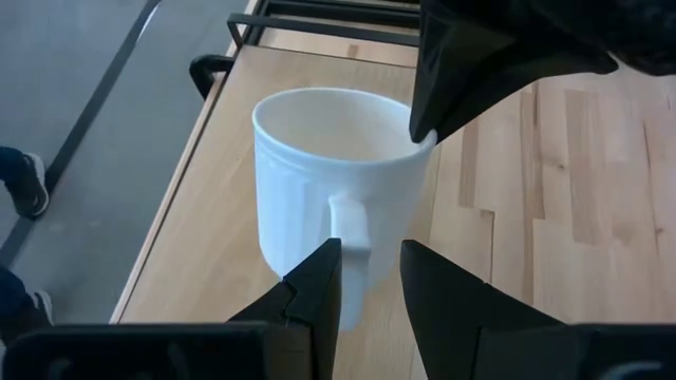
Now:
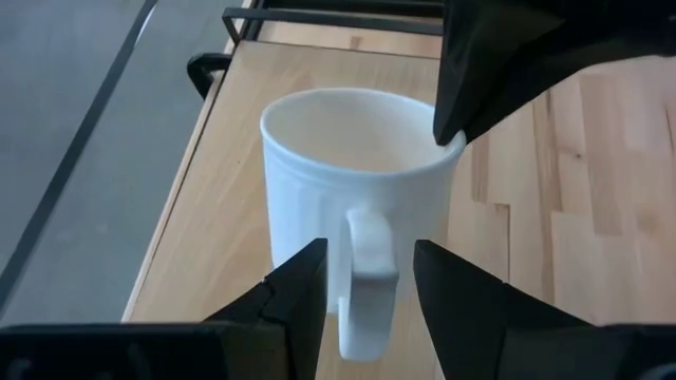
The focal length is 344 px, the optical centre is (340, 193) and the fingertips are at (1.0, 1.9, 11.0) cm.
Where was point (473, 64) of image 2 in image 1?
[443, 72]
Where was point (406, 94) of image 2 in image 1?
[389, 97]
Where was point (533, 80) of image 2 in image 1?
[496, 87]
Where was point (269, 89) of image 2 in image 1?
[269, 90]
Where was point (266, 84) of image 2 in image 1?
[266, 86]
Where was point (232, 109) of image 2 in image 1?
[233, 109]
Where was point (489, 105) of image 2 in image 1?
[457, 107]
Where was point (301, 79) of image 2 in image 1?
[299, 82]
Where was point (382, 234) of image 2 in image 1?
[358, 218]
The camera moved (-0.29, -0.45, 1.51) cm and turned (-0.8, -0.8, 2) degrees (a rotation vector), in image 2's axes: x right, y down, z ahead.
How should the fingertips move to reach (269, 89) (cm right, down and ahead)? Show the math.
In image 1: (269, 90)
Lens distortion: small
Without the rotation = (269, 90) rotated by (0.8, 0.8, -2) degrees = (270, 88)
Disparity in x = 270 - 269 = 1 px, too small to triangulate
Depth: about 29.4 cm
Right of the camera = (x - centre x) * depth / focal length = (269 - 340) * 29.4 / 344 = -6.1 cm
Down from the camera = (y - centre y) * depth / focal length = (89 - 193) * 29.4 / 344 = -8.9 cm
From the fingertips = (right, down, depth) - fingertips = (-6.1, -8.9, 29.4) - (1.0, 1.9, 11.0) = (-7.1, -10.8, 18.4) cm
Between the fingers? no
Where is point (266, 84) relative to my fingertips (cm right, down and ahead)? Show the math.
In image 1: (266, 86)
Lens distortion: small
Without the rotation = (266, 86) rotated by (0.8, 0.8, -2) degrees = (267, 84)
Disparity in x = 267 - 266 = 1 px, too small to triangulate
Depth: about 29.6 cm
Right of the camera = (x - centre x) * depth / focal length = (266 - 340) * 29.6 / 344 = -6.4 cm
Down from the camera = (y - centre y) * depth / focal length = (84 - 193) * 29.6 / 344 = -9.4 cm
From the fingertips = (right, down, depth) - fingertips = (-6.4, -9.4, 29.6) - (1.0, 1.9, 11.0) = (-7.4, -11.3, 18.6) cm
Between the fingers? no
